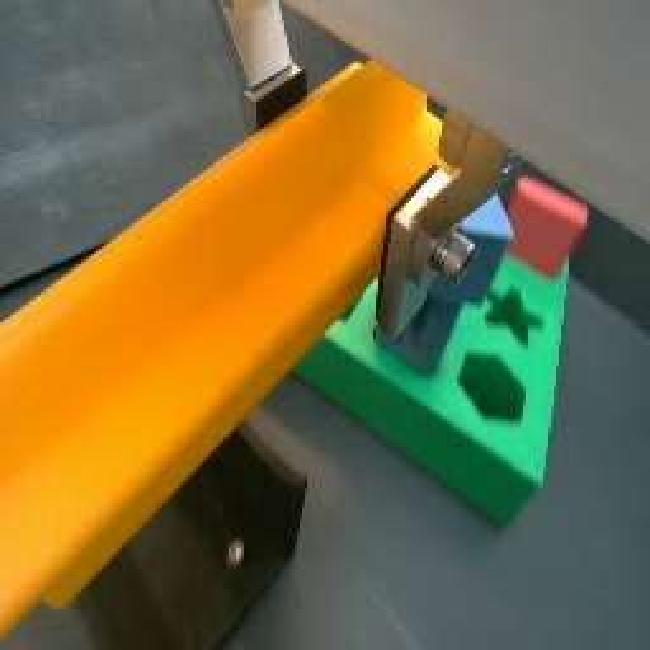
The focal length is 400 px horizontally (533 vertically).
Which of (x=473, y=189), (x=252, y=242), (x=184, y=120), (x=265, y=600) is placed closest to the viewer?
(x=473, y=189)

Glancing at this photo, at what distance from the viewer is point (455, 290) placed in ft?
0.786

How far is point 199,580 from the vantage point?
0.775 ft

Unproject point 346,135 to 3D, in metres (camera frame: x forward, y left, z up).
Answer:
(0.132, -0.010, 0.047)

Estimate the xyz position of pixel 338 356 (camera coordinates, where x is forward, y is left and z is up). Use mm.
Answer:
(301, -16, -18)

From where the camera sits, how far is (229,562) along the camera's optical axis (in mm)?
241

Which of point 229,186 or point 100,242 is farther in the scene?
point 100,242

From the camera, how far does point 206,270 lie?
4.32 inches

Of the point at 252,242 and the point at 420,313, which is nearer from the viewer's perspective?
the point at 252,242

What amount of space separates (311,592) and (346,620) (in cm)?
2.5

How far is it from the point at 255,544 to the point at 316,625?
52mm

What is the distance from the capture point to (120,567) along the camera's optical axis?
8.82 inches

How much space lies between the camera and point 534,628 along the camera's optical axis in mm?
255

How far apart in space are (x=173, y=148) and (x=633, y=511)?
1.622 ft

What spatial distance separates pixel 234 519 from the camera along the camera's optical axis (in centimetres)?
25.9

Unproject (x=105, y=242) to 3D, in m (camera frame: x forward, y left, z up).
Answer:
(0.382, 0.206, 0.060)

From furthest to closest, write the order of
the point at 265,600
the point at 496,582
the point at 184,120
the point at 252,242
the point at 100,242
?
1. the point at 184,120
2. the point at 100,242
3. the point at 496,582
4. the point at 265,600
5. the point at 252,242

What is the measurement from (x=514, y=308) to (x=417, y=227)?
0.984 ft

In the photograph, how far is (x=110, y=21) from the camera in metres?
0.402

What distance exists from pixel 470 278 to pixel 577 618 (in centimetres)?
18.9

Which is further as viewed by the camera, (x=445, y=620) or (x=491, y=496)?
(x=491, y=496)

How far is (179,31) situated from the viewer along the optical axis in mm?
443

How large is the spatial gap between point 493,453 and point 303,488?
0.137 metres
